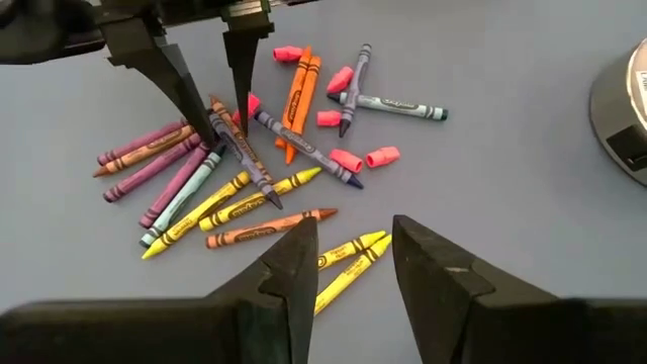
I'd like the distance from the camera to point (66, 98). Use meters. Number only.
0.270
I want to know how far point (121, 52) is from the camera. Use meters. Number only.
0.174
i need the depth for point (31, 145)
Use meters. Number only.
0.258
